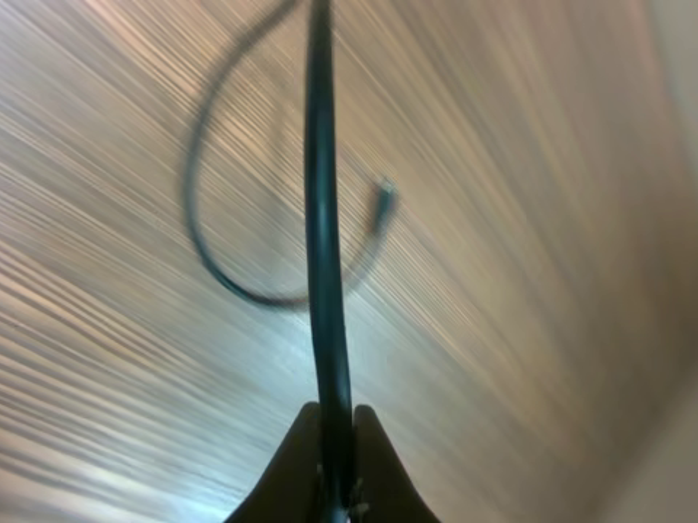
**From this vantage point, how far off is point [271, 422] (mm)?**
373 millimeters.

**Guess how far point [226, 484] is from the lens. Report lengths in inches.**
14.5 inches.

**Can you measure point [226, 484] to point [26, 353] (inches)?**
7.2 inches.

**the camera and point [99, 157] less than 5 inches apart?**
No.

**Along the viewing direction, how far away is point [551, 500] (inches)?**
26.3 inches.

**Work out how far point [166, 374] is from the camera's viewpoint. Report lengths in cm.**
31.6 centimeters.

